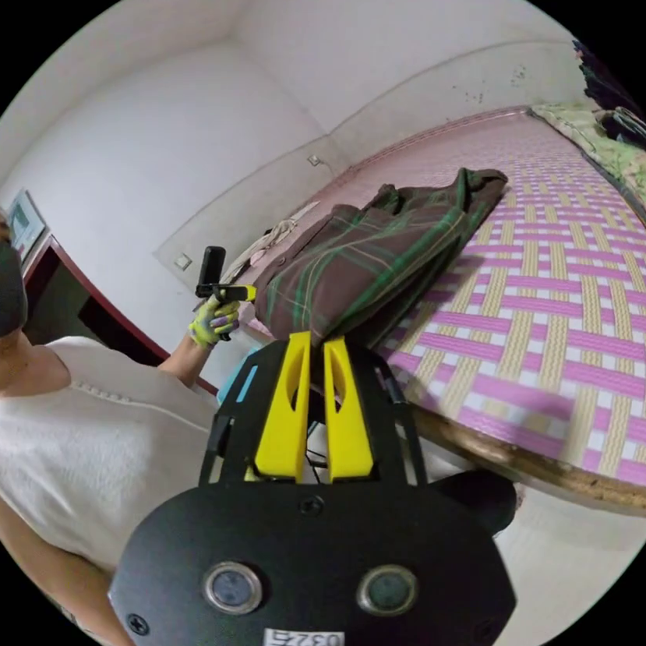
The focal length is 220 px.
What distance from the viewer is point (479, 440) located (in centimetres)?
9.4

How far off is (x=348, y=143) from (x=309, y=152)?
0.405 meters

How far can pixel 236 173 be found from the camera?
1.428m

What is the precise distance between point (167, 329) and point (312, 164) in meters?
1.884

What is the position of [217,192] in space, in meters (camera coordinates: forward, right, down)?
(1.384, -0.784, -0.992)

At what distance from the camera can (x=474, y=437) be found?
97 mm

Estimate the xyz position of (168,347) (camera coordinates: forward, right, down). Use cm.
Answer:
(136.1, -113.0, 16.9)

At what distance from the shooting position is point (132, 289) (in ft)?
3.822

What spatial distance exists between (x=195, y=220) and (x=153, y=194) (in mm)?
392

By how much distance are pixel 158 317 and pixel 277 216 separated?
1210mm

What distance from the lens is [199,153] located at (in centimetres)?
123.1

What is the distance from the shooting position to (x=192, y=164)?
1.227 metres

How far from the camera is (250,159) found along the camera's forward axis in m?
1.457

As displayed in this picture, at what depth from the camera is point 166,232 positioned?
4.060ft

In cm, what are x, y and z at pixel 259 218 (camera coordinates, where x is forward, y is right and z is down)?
(160.2, -50.4, -83.7)

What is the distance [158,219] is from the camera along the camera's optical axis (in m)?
1.185
